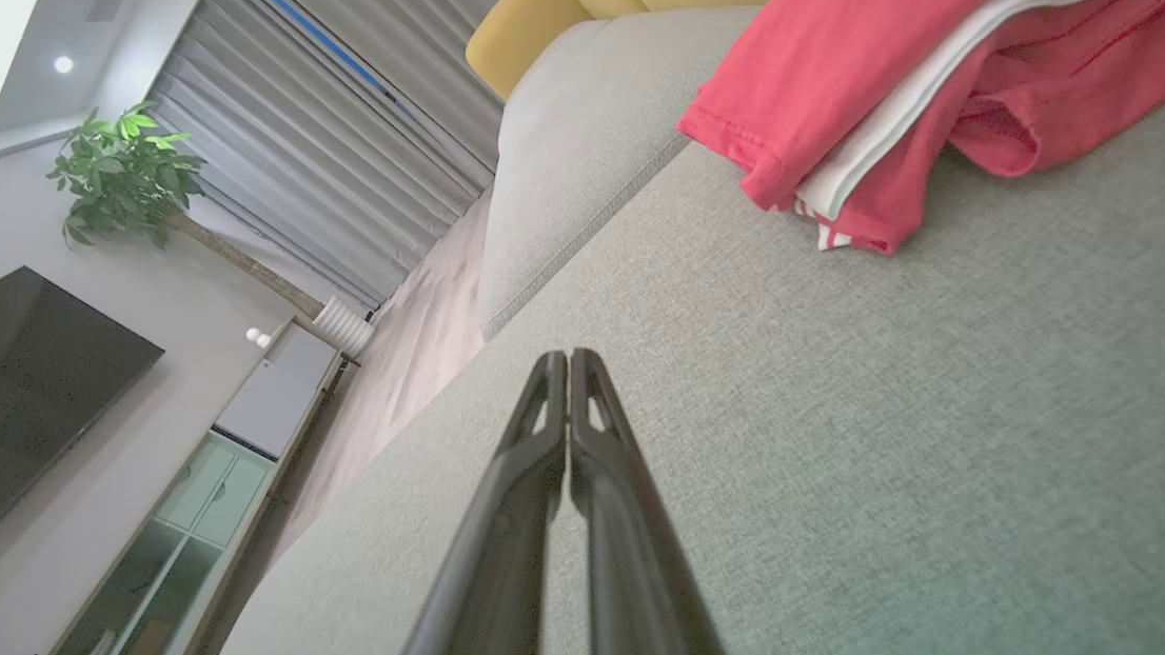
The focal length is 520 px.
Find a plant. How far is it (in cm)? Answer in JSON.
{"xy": [124, 166], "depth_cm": 262.6}
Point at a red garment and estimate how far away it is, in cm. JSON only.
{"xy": [942, 40], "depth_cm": 16.4}
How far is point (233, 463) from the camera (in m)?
2.159
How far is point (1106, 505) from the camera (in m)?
0.110
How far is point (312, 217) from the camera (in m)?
3.738
